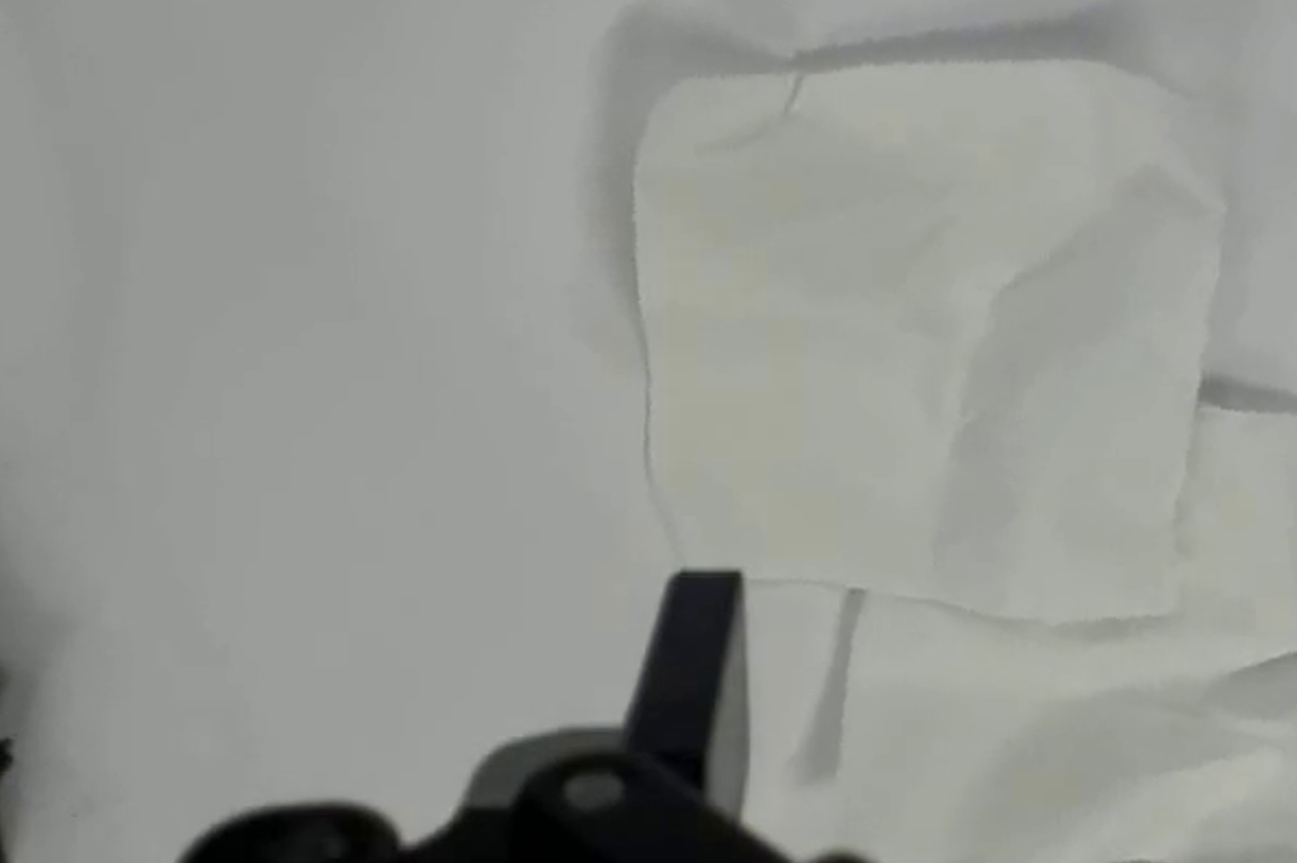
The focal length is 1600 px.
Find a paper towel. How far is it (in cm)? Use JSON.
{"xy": [925, 223], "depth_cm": 32.6}
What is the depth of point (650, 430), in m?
0.354
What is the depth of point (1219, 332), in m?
0.341
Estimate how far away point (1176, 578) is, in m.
0.348
